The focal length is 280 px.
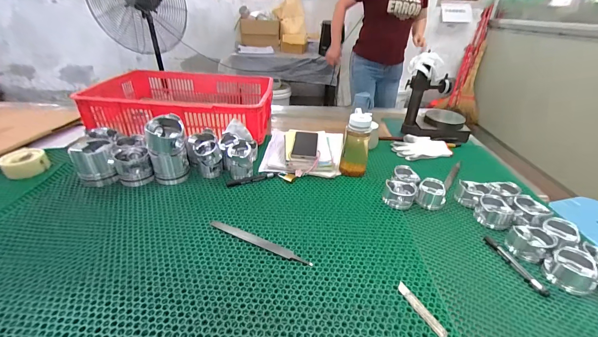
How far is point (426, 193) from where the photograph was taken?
700 millimetres

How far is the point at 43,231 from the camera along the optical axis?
596 mm

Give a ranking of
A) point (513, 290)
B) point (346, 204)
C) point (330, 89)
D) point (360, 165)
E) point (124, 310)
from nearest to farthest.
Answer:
point (124, 310) < point (513, 290) < point (346, 204) < point (360, 165) < point (330, 89)

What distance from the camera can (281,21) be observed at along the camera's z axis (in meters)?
2.359

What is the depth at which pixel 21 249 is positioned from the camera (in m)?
0.554

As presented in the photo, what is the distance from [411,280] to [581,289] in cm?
31.0

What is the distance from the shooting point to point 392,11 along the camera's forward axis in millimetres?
1429

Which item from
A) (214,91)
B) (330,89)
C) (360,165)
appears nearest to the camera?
(360,165)

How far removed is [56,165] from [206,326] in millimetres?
647

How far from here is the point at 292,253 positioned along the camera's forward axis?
0.552m

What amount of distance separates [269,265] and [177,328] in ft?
0.576

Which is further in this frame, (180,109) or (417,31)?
(417,31)

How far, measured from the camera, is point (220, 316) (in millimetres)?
440

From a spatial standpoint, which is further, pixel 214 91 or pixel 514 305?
pixel 214 91

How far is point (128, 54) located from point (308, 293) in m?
2.595

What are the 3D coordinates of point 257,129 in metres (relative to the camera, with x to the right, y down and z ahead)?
(-0.135, -0.129, 0.900)

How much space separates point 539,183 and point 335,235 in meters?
2.457

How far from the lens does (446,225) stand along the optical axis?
654 millimetres

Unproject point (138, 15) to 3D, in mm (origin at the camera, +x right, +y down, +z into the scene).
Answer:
(-942, -901, 1620)

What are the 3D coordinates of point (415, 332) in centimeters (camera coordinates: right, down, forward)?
(18.0, 25.4, 42.8)

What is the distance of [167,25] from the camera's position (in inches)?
67.90

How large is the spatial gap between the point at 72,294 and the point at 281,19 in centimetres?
241.9
